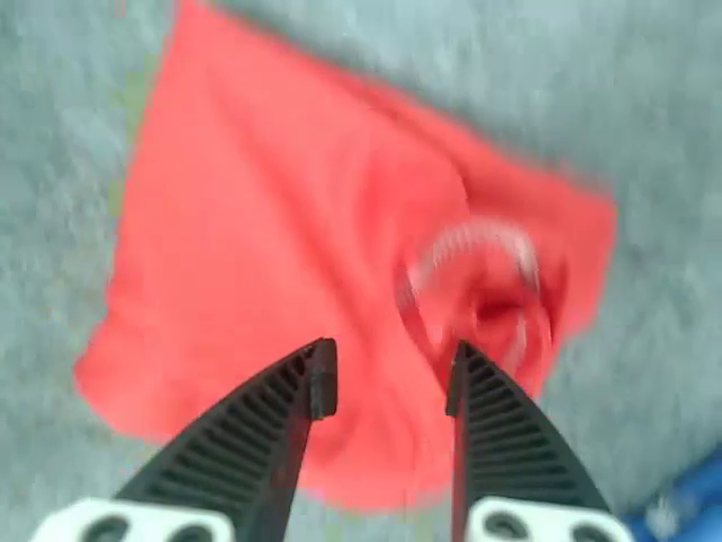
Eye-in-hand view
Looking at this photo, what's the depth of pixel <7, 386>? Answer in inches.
8.7 in
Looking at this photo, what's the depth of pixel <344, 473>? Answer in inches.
8.5 in
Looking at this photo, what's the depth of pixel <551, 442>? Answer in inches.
3.7 in
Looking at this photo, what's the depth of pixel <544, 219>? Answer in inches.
7.1 in
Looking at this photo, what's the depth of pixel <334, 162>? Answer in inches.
7.1 in
